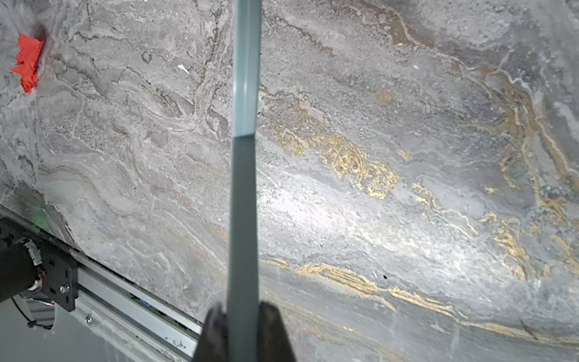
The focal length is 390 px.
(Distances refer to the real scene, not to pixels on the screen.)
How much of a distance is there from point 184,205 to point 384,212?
0.648 feet

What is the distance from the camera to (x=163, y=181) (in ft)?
1.317

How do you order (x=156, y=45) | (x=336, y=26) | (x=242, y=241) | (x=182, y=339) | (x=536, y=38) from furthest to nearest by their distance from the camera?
(x=182, y=339), (x=156, y=45), (x=336, y=26), (x=536, y=38), (x=242, y=241)

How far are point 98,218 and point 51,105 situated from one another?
0.153m

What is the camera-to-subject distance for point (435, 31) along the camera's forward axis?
25.1 centimetres

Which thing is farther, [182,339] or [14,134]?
[14,134]

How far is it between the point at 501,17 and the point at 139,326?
0.457m

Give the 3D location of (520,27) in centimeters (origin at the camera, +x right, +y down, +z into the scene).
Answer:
(13.1, -8.4, 23.2)

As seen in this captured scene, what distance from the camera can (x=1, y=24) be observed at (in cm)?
48.7

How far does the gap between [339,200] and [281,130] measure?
0.068m

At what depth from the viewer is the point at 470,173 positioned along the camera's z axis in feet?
0.875

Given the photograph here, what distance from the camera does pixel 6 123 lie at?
1.753 ft

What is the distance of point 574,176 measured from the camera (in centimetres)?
24.3

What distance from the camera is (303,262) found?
1.129ft

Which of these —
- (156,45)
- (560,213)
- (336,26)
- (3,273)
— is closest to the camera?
(560,213)

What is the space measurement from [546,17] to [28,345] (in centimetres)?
76.4

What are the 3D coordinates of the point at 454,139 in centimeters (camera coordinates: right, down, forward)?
(10.3, -2.7, 26.5)

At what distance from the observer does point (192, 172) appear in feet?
1.245

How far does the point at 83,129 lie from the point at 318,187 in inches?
12.12

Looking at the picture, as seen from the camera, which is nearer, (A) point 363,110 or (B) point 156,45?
(A) point 363,110

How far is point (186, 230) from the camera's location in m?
0.402

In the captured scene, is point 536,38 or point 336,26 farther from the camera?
point 336,26

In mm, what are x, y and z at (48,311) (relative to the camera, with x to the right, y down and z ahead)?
(-353, 176, 568)
